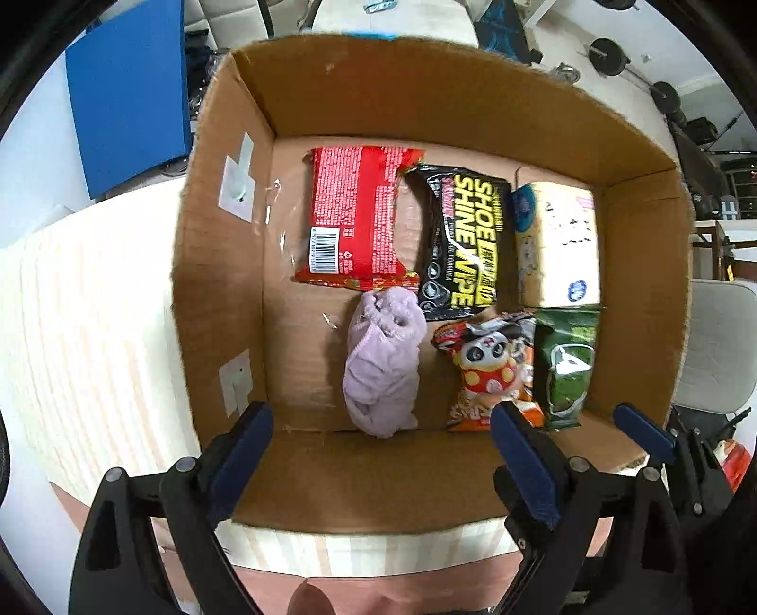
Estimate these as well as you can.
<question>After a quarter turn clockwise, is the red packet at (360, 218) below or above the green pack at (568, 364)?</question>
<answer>above</answer>
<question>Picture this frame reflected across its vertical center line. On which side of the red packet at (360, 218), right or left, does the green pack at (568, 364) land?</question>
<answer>left</answer>
